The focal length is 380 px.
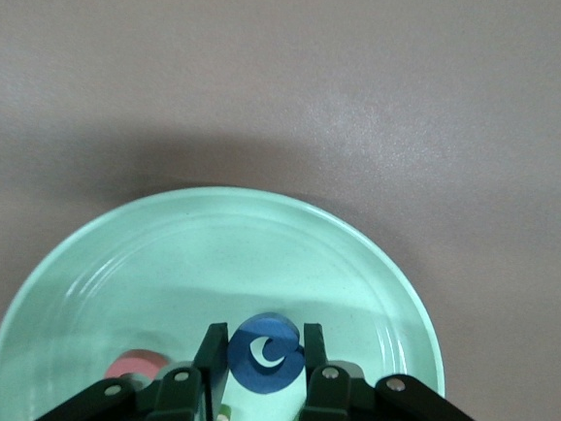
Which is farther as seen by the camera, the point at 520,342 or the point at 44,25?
the point at 520,342

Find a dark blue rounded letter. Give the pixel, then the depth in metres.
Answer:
(265,352), 0.153 metres

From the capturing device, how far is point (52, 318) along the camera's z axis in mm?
166

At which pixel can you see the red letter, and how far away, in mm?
(134, 366), 176 mm

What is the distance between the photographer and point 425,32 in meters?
0.166

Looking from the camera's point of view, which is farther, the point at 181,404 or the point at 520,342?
the point at 520,342

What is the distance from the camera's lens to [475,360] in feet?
0.621

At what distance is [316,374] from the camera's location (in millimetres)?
116

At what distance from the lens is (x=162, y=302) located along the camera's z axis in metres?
0.177

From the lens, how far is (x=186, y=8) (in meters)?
0.163

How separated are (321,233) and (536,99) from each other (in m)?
0.119

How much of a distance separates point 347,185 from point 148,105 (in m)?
0.098

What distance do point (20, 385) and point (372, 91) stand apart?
20.3cm

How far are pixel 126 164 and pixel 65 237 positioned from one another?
4.6cm

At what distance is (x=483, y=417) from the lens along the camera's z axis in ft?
0.637

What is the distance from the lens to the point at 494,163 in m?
0.175

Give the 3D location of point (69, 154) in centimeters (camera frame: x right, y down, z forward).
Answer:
(-9.6, -2.5, 17.2)

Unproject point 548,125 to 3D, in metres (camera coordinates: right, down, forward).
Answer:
(0.127, -0.040, 0.172)
